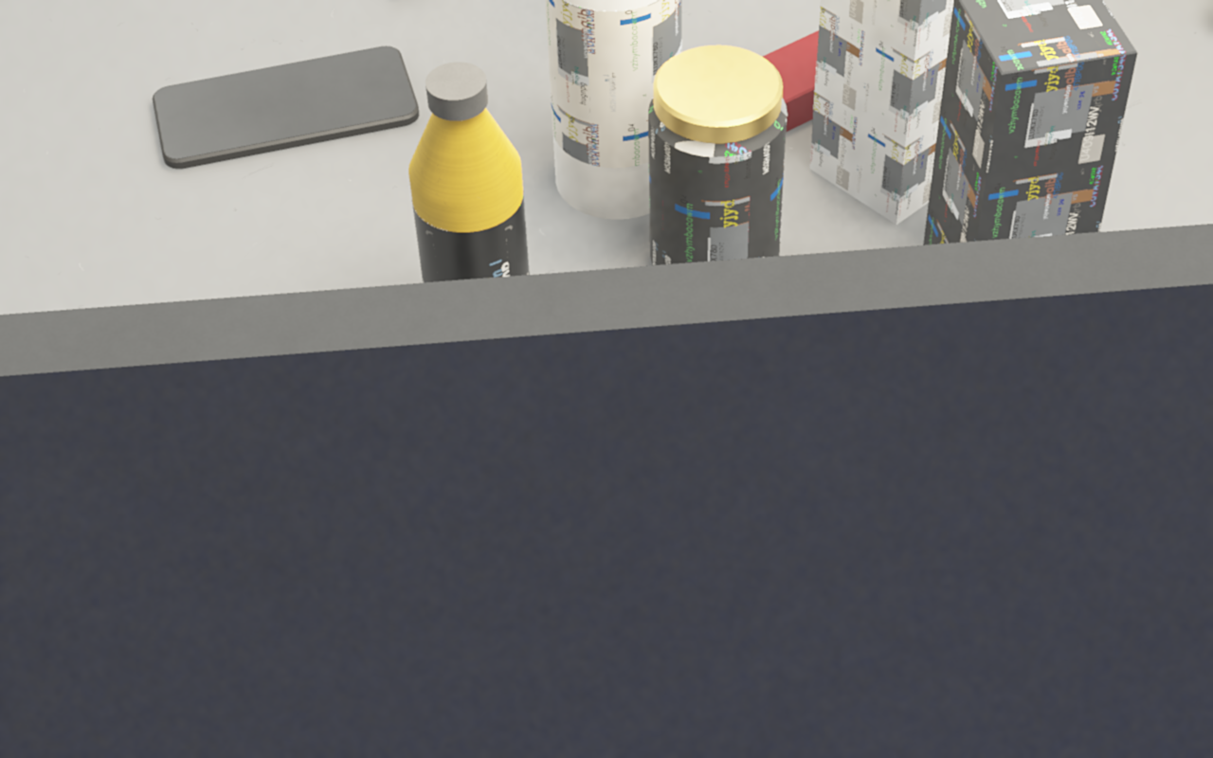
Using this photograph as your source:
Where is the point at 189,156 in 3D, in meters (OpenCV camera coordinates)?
(-0.255, -0.136, 1.201)

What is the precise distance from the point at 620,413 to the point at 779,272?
0.051 m

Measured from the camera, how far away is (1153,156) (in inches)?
46.87

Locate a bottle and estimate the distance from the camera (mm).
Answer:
(466, 184), 981 mm

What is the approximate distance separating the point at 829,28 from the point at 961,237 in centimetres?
15.3

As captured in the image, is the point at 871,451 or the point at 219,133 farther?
the point at 219,133

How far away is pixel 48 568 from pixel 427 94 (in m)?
0.508

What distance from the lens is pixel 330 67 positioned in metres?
1.258

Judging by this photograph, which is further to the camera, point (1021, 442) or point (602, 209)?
point (602, 209)

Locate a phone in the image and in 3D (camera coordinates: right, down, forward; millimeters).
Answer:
(283, 107), at (-202, -170, 1232)

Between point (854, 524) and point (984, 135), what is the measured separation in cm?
51.1

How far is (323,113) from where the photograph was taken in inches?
48.29

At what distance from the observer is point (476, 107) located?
0.962 metres

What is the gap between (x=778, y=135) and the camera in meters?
1.046

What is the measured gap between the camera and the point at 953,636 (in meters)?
0.546

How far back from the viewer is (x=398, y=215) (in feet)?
3.845

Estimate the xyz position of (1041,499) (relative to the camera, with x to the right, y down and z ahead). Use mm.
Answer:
(112, 31, 505)

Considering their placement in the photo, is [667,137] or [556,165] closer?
[667,137]

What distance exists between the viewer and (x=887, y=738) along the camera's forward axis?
1.909ft
